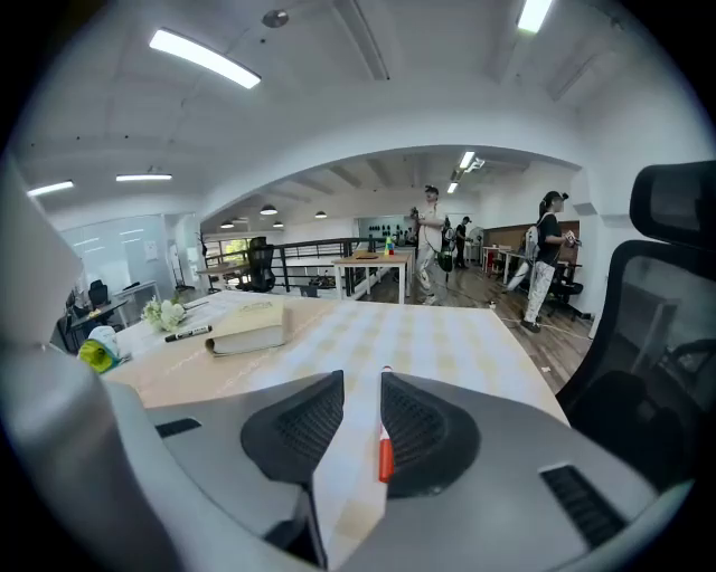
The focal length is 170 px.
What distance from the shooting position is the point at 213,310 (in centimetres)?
51.4

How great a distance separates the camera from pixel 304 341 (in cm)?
32.7

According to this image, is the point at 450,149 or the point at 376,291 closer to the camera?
the point at 450,149

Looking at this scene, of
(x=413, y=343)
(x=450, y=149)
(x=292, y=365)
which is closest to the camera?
(x=292, y=365)

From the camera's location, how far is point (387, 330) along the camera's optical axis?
0.36 metres

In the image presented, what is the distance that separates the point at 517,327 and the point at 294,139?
4.12 metres

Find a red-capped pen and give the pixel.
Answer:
(385, 456)

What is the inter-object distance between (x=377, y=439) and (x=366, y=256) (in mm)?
1823

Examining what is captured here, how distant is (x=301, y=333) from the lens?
1.174 ft

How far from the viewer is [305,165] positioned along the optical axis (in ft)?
7.05

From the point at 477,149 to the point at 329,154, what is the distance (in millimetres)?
1977

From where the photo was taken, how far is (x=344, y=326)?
38.2 cm

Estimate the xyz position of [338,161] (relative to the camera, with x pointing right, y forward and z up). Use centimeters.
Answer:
(-35.5, 203.4, 183.7)

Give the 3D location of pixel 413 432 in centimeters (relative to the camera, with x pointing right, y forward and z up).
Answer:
(2.6, 7.0, -7.3)

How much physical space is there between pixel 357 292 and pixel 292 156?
2.48 metres

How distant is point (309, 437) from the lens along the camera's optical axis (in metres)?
0.07

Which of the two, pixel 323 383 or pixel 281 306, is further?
pixel 281 306

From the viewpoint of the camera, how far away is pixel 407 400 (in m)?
0.08
